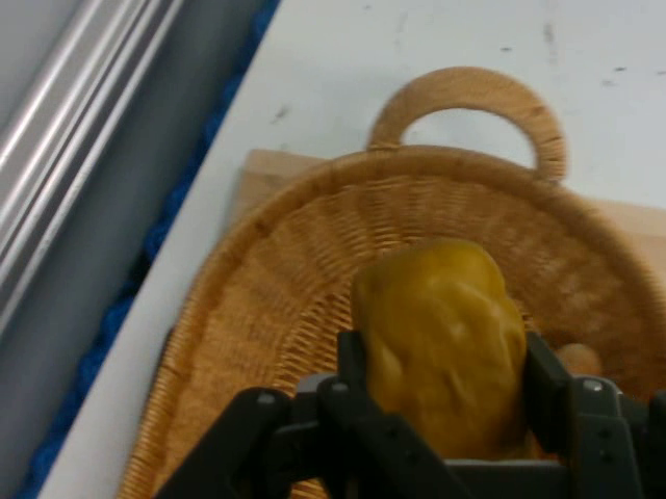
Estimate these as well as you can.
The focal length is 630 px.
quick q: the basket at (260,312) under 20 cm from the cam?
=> no
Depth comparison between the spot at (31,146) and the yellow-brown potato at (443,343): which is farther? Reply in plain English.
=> The spot at (31,146) is the more distant one.
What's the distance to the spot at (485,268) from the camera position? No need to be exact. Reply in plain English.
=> The camera is 17 cm from the spot at (485,268).
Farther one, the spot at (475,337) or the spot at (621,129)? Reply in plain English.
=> Looks like the spot at (621,129).
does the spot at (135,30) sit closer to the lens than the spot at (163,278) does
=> no
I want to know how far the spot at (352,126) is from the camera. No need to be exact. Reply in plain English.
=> The spot at (352,126) sits about 47 cm away.
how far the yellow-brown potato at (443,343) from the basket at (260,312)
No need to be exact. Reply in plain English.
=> Estimated: 23 cm.
